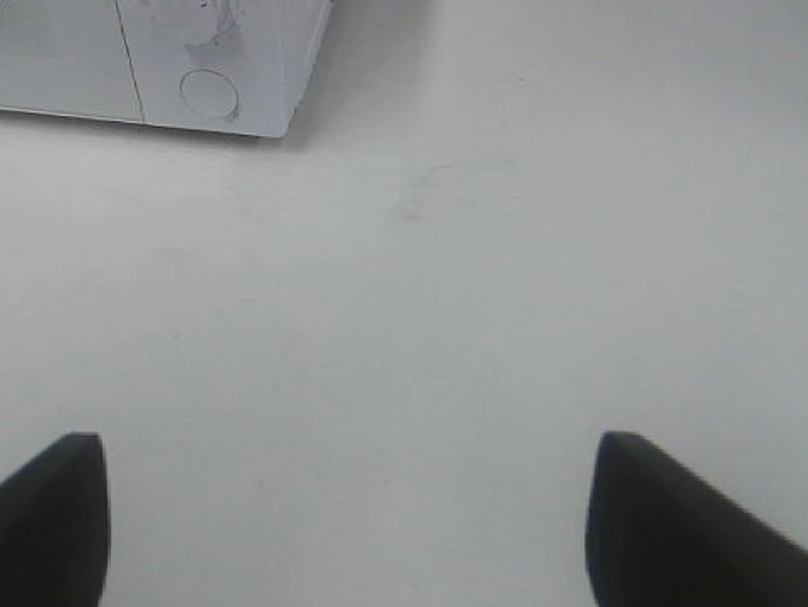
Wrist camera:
Operator: Could you tell me how far to the left or right the round button at (207, 91) is from the fingers (inches)?
Robot: 3 inches left.
Operator: Along the gripper's pointing direction, how far is the fingertip plane from the round button at (207, 91) (inches)?
Robot: 16 inches.
